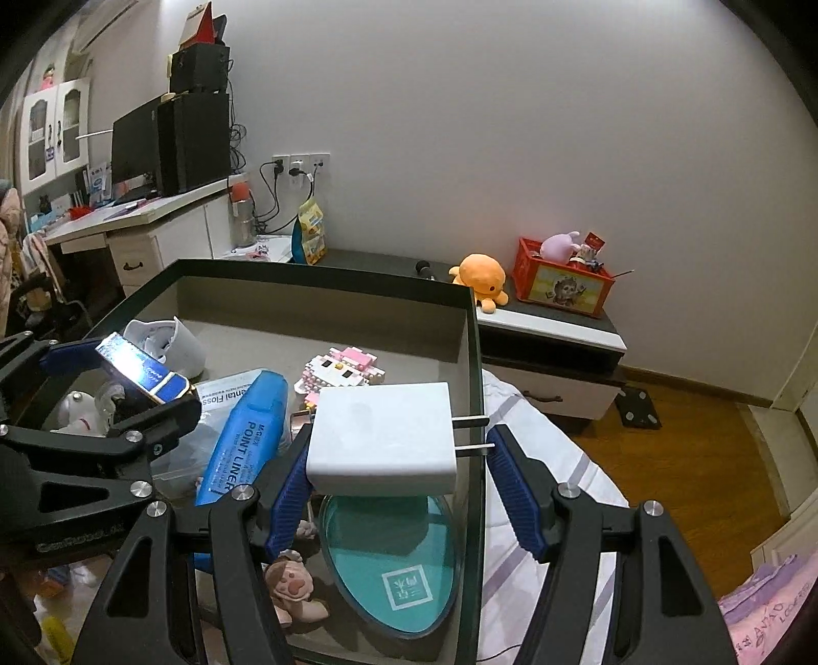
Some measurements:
Q: I'm curious how wide the white block is.
A: 0.048 metres
Q: In this picture, how far from the camera is the white block?
A: 0.100 metres
Q: How far is the bed cover at [512, 576] to the white block at [379, 439]?
A: 0.105 metres
